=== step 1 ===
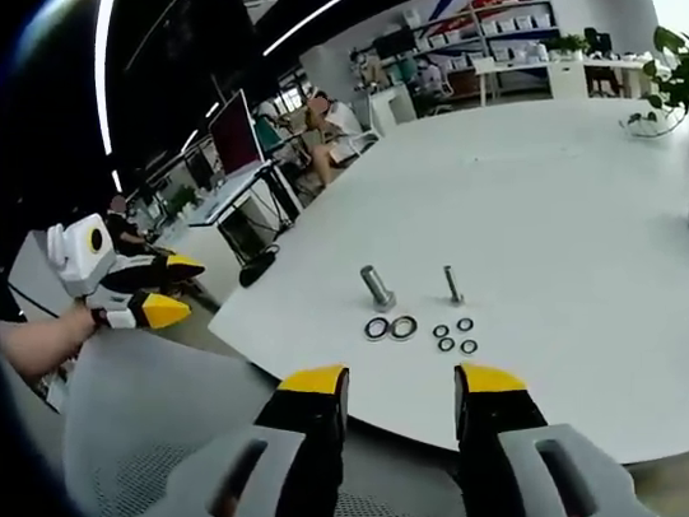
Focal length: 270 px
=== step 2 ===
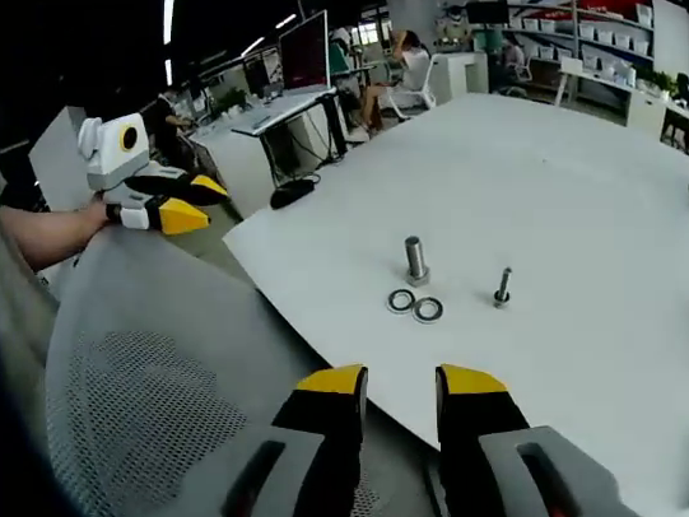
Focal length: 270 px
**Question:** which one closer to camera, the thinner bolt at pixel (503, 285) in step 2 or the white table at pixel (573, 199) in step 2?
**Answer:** the thinner bolt

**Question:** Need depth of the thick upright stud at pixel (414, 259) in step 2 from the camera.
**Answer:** ~31.4 centimetres

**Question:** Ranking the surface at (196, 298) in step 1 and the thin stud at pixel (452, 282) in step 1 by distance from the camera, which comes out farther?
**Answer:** the surface at (196, 298) in step 1

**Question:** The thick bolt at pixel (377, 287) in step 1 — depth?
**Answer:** ~33.9 centimetres

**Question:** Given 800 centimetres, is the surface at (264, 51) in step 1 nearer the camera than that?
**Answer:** yes

